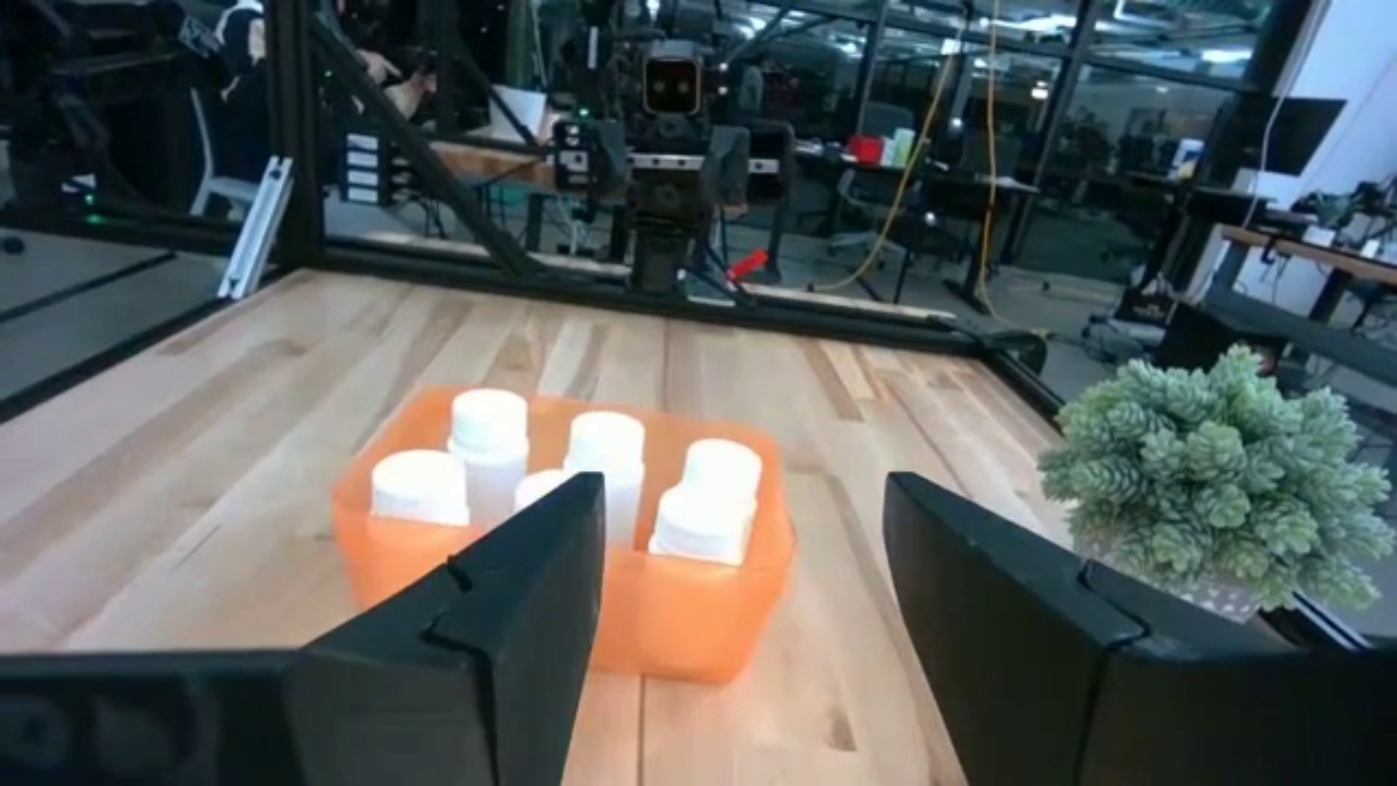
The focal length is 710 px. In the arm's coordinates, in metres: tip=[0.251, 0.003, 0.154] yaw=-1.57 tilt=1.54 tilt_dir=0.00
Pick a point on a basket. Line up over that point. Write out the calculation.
Basket: at (686, 608)
Where the gripper would land: below the picture
Gap right in the picture ≈ 0.001 m
Gap up in the picture ≈ 0.128 m
Picture right, in the arm's axes = (cos(yaw), sin(yaw)) = (cos(-1.57), sin(-1.57)) = (0.001, -1.000)
Picture up, in the arm's axes = (-sin(yaw), cos(yaw)) = (1.000, 0.001)
Move = gap right · picture right + gap up · picture up = 0.001 · (0.001, -1.000) + 0.128 · (1.000, 0.001) = (0.128, -0.001) m
Target = tip + move = (0.251, 0.003) + (0.128, -0.001) = (0.379, 0.002) m
Distance to move = √(0.128² + (-0.001)²) = 0.128 m
Lined up before the move (within 0.02 m)? 0.128 ≥ 0.02, so no
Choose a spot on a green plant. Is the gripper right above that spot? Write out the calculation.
Green plant: at (1219, 490)
Where the gripper would land: below the picture
Gap right in the picture ≈ 0.246 m
Gap up in the picture ≈ 0.193 m
Picture right, in the arm's axes = (cos(yaw), sin(yaw)) = (cos(-1.57), sin(-1.57)) = (0.001, -1.000)
Picture up, in the arm's axes = (-sin(yaw), cos(yaw)) = (1.000, 0.001)
Move = gap right · picture right + gap up · picture up = 0.246 · (0.001, -1.000) + 0.193 · (1.000, 0.001) = (0.193, -0.246) m
Target = tip + move = (0.251, 0.003) + (0.193, -0.246) = (0.444, -0.243) m
Distance to move = √(0.193² + (-0.246)²) = 0.313 m
Lined up (within 0.02 m)? 0.313 ≥ 0.02, so no
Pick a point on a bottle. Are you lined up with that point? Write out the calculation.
Bottle: at (487, 439)
Where the gripper would land: below the picture
Gap right in the picture ≈ -0.098 m
Gap up in the picture ≈ 0.214 m
Picture right, in the arm's axes = (cos(yaw), sin(yaw)) = (cos(-1.57), sin(-1.57)) = (0.001, -1.000)
Picture up, in the arm's axes = (-sin(yaw), cos(yaw)) = (1.000, 0.001)
Move = gap right · picture right + gap up · picture up = -0.098 · (0.001, -1.000) + 0.214 · (1.000, 0.001) = (0.214, 0.098) m
Target = tip + move = (0.251, 0.003) + (0.214, 0.098) = (0.465, 0.101) m
Distance to move = √(0.214² + 0.098²) = 0.235 m
Lined up (within 0.02 m)? 0.235 ≥ 0.02, so no
